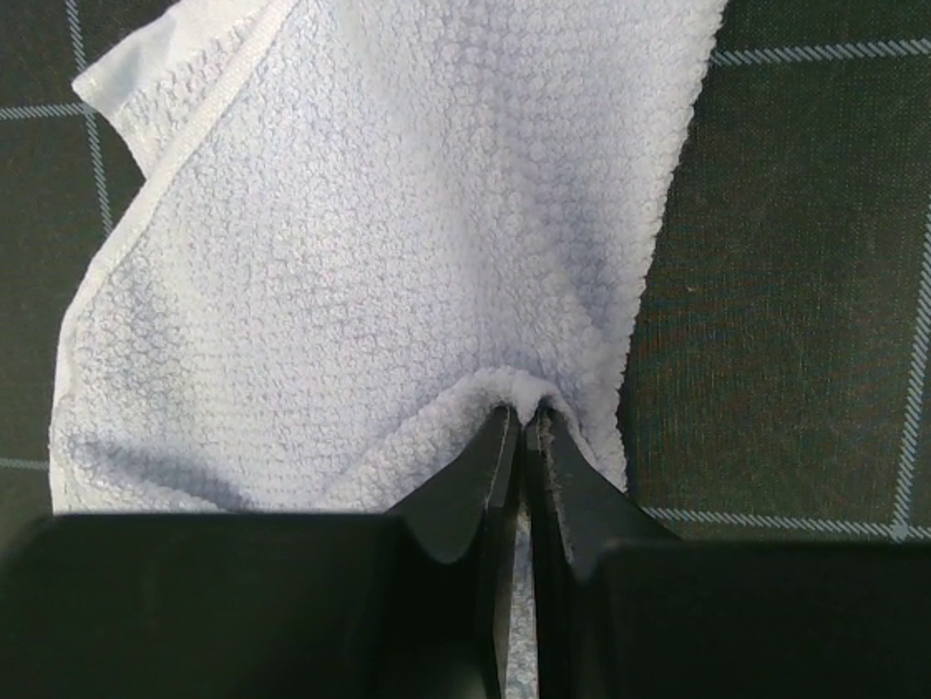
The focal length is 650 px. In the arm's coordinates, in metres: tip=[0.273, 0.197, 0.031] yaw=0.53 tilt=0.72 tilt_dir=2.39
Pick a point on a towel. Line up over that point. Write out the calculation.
Towel: at (407, 153)
Where the gripper would land: (521, 426)
Offset right in the picture ≈ -0.032 m
Offset up in the picture ≈ 0.063 m
Picture right, in the arm's axes = (cos(yaw), sin(yaw)) = (cos(0.53), sin(0.53)) = (0.863, 0.506)
Picture up, in the arm's axes = (-sin(yaw), cos(yaw)) = (-0.506, 0.863)
Move = offset right × picture right + offset up × picture up = -0.032 × (0.863, 0.506) + 0.063 × (-0.506, 0.863) = (-0.059, 0.038) m
New position = tip + move = (0.273, 0.197) + (-0.059, 0.038) = (0.214, 0.235) m
Length of the move = √((-0.059)² + 0.038²) = 0.070 m
Lined up already (within 0.02 m)? 0.070 ≥ 0.02, so no
